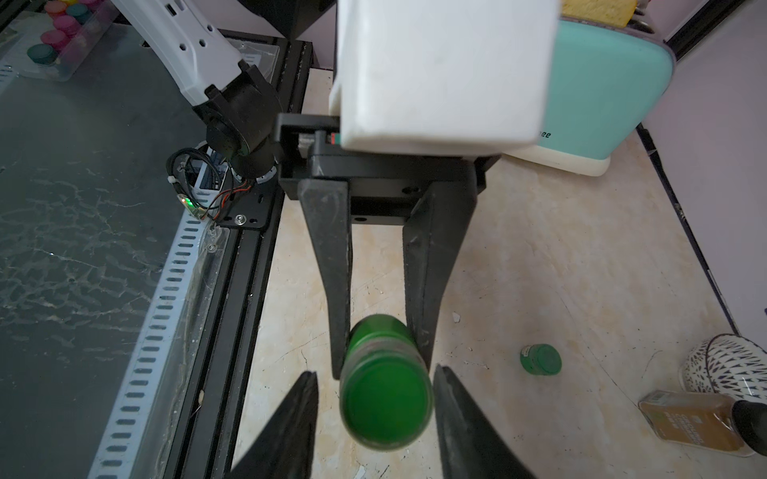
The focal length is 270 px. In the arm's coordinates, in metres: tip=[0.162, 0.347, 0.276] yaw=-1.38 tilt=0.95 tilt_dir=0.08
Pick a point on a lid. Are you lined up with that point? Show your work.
Lid: at (547, 355)
Going straight down, the gripper lands at: (375, 384)
Offset right in the image ≈ 0.247 m
Offset up in the image ≈ 0.028 m
Image right, in the arm's axes = (cos(yaw), sin(yaw)) = (cos(-1.38), sin(-1.38)) = (0.190, -0.982)
Image up, in the arm's axes = (-sin(yaw), cos(yaw)) = (0.982, 0.190)
Move = offset right * image right + offset up * image up = 0.247 * (0.190, -0.982) + 0.028 * (0.982, 0.190) = (0.074, -0.237) m
Target = tip + move = (0.162, 0.347) + (0.074, -0.237) = (0.236, 0.110) m
Distance to move = sqrt(0.074^2 + (-0.237)^2) = 0.248 m
Lined up (within 0.02 m)? 0.248 >= 0.02, so no
